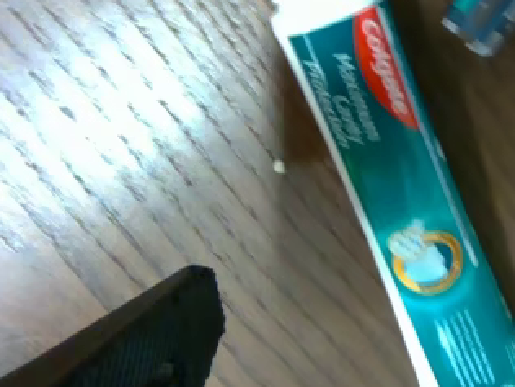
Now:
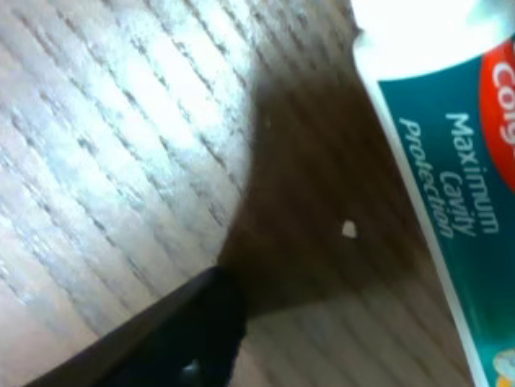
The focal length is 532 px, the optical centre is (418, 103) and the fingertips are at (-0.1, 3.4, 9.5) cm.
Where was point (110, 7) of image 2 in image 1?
[86, 2]
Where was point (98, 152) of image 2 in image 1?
[78, 117]
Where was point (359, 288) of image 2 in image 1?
[289, 214]
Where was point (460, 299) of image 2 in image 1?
[359, 197]
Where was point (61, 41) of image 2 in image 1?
[46, 30]
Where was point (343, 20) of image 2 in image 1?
[263, 3]
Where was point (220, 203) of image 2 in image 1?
[178, 151]
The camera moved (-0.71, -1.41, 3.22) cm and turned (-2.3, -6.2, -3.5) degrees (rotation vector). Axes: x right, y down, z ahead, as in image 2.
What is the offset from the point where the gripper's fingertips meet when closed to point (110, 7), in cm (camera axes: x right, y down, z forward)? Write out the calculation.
Match in image 1: (86, 2)
Lens distortion: small
With the camera's turn undone = (86, 2) rotated by (2.3, 6.2, 3.5) degrees = (166, -31)
Disparity in x = 166 - 110 = 56 px
Pixels from centre = 166 - 418 = -252 px
Depth = (focal length · move right - pixels from centre · move ahead) / disparity = (532 · (-0.71) - (-252) · 3.22) / 56 = (-377.72 - (-811.44)) / 56 = 433.72 / 56 = 7.7 cm
Right of the camera = (x - centre x) · depth / focal length = (110 - 418) · 7.7 / 532 = -4.5 cm
Down from the camera = (y - centre y) · depth / focal length = (7 - 103) · 7.7 / 532 = -1.4 cm
From the fingertips = (right, down, depth) - fingertips = (-4.5, -1.4, 7.7) - (-0.1, 3.4, 9.5) = (-4.4, -4.8, -1.8) cm
Between the fingers? no
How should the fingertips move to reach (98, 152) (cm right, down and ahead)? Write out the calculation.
Match in image 1: (78, 117)
Lens distortion: small
With the camera's turn undone = (78, 117) rotated by (2.3, 6.2, 3.5) degrees = (154, 78)
Disparity in y = 78 - 152 = -74 px
Pixels from centre = 78 - 103 = -25 px
Depth = (focal length · move down - pixels from centre · move ahead) / disparity = (532 · (-1.41) - (-25) · 3.22) / (-74) = (-750.12 - (-80.5)) / (-74) = -669.62 / (-74) = 9.0 cm
Right of the camera = (x - centre x) · depth / focal length = (98 - 418) · 9.0 / 532 = -5.4 cm
Down from the camera = (y - centre y) · depth / focal length = (152 - 103) · 9.0 / 532 = 0.8 cm
From the fingertips = (right, down, depth) - fingertips = (-5.4, 0.8, 9.0) - (-0.1, 3.4, 9.5) = (-5.3, -2.6, -0.5) cm
Between the fingers? no
